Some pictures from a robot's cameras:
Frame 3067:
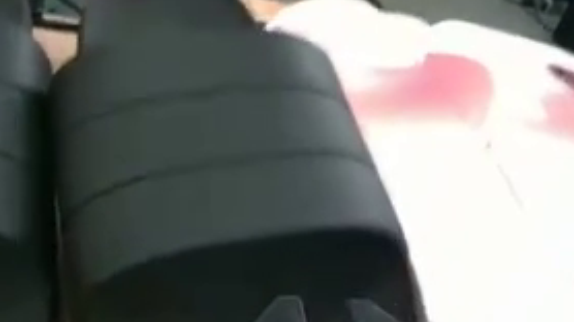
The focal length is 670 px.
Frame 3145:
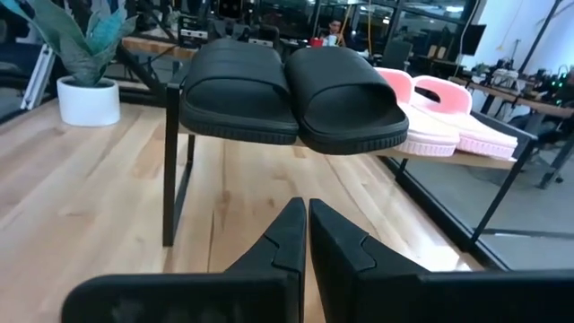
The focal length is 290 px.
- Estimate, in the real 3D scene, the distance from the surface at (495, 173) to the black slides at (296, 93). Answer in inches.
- Close to 137.8 inches.
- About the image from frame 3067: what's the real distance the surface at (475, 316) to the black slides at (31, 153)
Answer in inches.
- I get 5.5 inches.
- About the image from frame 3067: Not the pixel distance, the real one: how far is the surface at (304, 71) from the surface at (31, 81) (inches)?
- Approximately 3.2 inches.
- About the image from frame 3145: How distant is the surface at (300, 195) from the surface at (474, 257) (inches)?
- 10.2 inches
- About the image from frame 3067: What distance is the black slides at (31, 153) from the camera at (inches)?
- About 7.5 inches from the camera.
